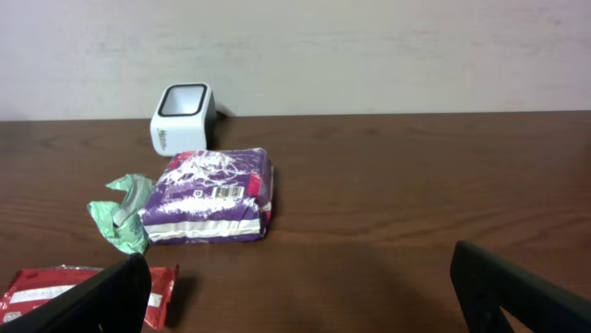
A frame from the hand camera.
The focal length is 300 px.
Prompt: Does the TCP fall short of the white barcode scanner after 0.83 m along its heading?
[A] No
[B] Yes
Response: A

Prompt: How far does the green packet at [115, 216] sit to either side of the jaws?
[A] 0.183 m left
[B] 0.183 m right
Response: A

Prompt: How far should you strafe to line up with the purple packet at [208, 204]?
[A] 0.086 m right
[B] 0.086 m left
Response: B

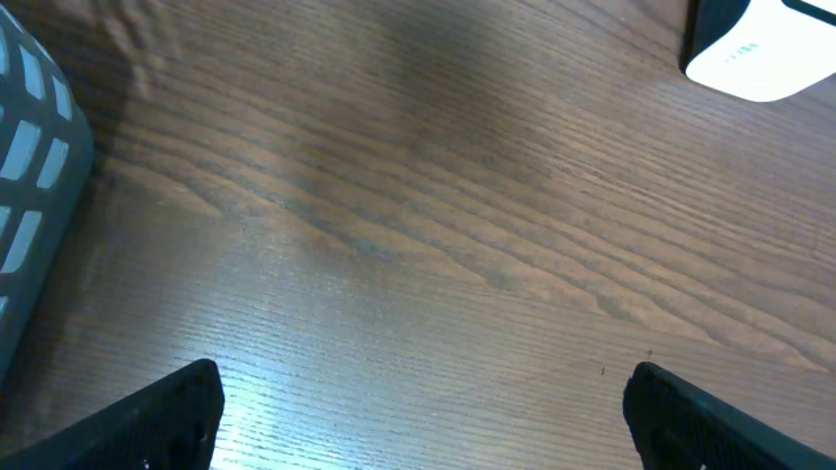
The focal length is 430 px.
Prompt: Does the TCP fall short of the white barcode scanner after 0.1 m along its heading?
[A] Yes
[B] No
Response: A

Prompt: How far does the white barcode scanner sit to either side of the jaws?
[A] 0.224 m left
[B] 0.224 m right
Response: B

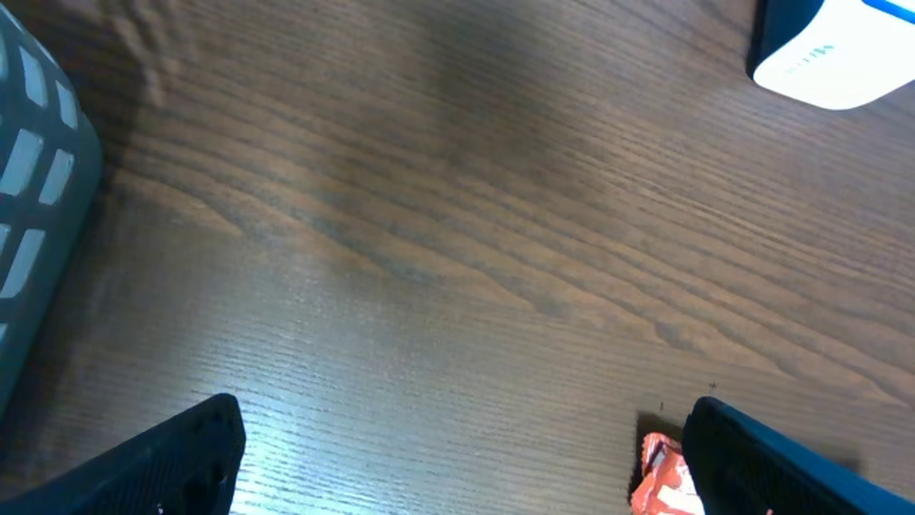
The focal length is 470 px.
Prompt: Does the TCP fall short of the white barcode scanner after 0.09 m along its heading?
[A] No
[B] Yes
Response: B

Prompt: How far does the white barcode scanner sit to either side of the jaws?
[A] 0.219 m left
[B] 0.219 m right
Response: B

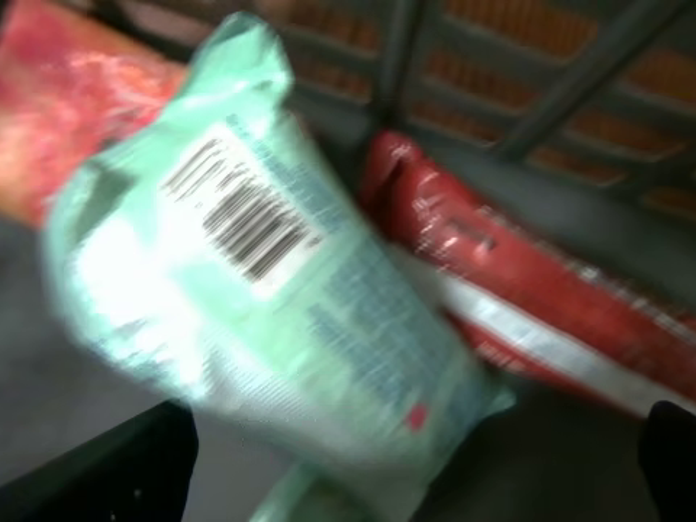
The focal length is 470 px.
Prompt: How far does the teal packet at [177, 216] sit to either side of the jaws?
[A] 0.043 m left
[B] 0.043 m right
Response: A

